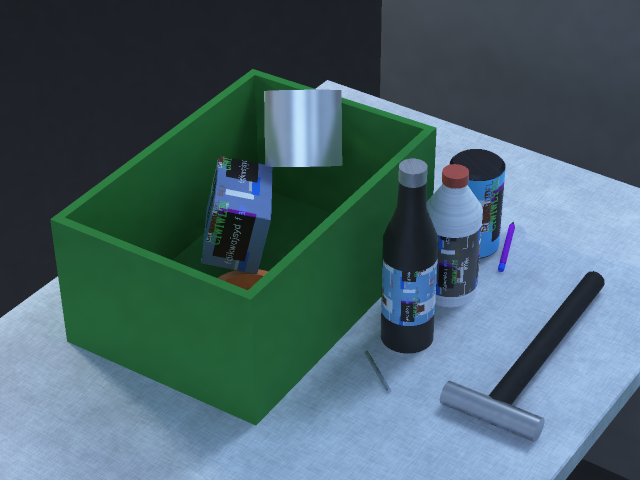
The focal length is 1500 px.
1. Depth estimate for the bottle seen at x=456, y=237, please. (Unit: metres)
1.69
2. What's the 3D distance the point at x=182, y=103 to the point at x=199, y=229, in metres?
1.60
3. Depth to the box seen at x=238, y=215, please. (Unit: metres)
1.67
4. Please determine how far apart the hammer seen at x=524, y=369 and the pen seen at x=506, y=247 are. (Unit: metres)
0.24
